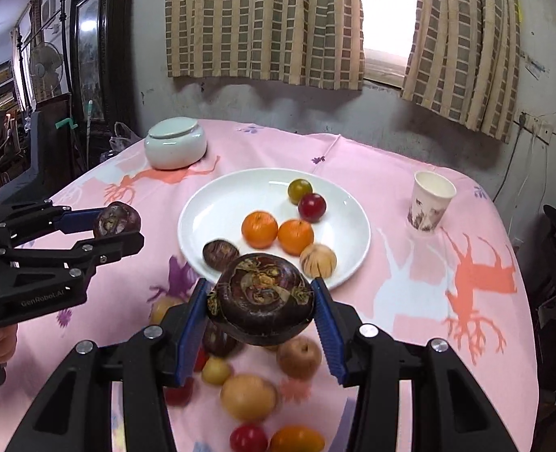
Estimate how far from the lens the spot at [215, 19] is. -> About 77.5 cm.
Of the spot at [296, 50] and the spot at [299, 186], which lies nearer to the camera? -> The spot at [299, 186].
How far does the spot at [102, 270] lie from the point of view of this shot? -> About 27.4 cm.
Checking: how far is the spot at [102, 270] from the spot at [51, 159]? -> About 166.7 cm.
From the camera's viewpoint, is the spot at [51, 159] closer in than the spot at [279, 186]? Write 1 for yes and 0 for no. -> 0
If I drew a straight line from the spot at [280, 65] to the spot at [279, 186], how long would it be? -> About 66.8 cm.
